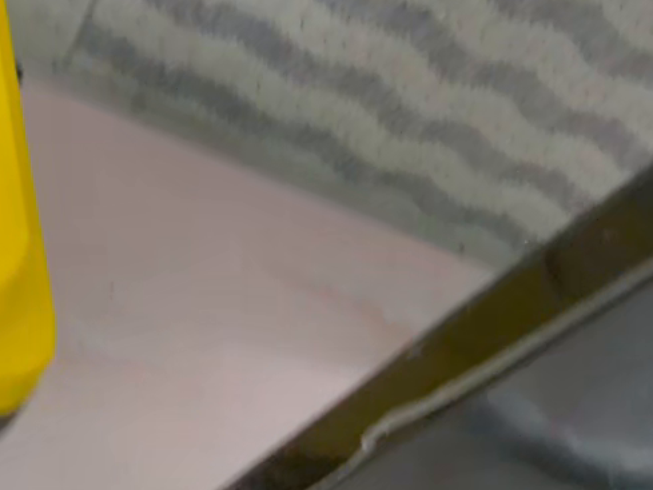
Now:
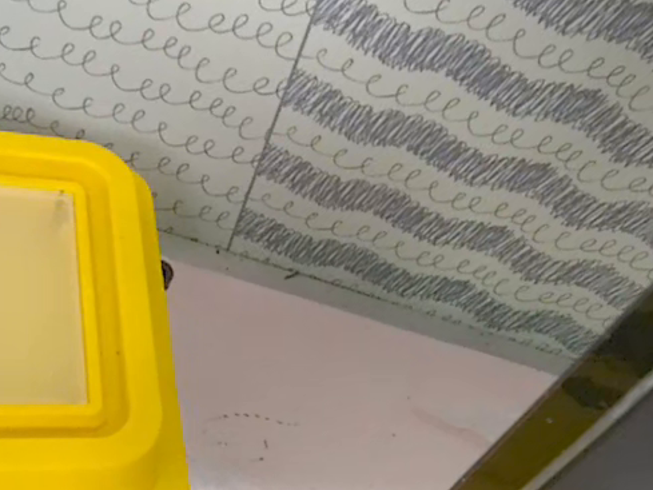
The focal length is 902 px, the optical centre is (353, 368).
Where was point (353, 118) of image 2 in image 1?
out of view
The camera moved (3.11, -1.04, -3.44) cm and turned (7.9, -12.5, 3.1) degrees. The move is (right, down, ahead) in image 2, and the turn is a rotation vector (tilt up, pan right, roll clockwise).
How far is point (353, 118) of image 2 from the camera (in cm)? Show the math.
Match in image 1: out of view, so can't triangulate
Depth by eye ≈ 55.3 cm
